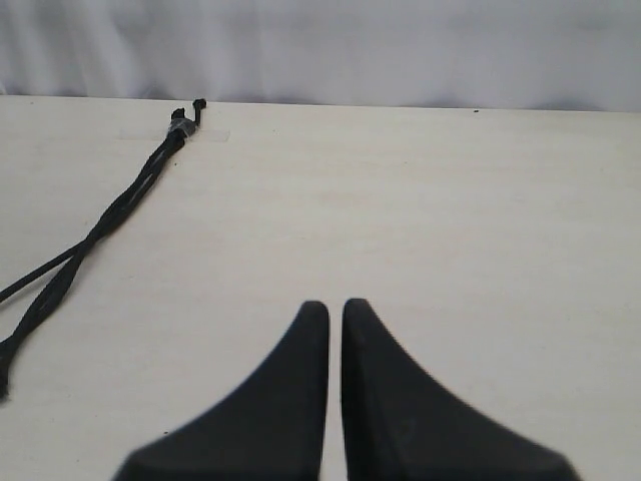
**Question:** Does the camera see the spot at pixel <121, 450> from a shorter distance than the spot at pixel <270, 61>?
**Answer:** yes

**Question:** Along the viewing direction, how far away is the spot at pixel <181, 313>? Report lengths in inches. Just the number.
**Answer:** 14.8

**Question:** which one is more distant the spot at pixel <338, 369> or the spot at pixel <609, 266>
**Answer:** spot at pixel <609, 266>

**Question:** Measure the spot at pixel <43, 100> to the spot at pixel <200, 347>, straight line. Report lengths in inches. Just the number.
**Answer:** 22.1

